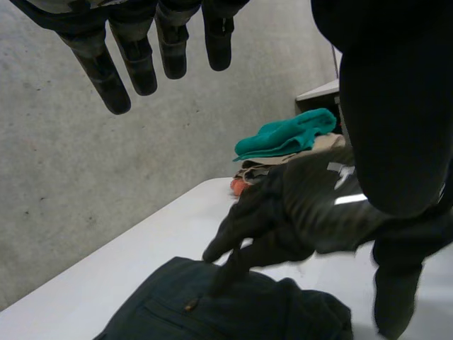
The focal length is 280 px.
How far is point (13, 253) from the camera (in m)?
0.549
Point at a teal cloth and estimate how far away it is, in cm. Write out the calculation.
Location: (290, 136)
Edges: (235, 152), (335, 121)
Size in the image = √((335 - 235)² + (152 - 121)²) = 105 px
Actual size ≈ 25.3 cm
Distance = focal length × actual size / size in the image = 280 × 25.3 / 105 = 67.5 cm
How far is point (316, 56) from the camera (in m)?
2.125
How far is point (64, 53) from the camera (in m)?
0.651
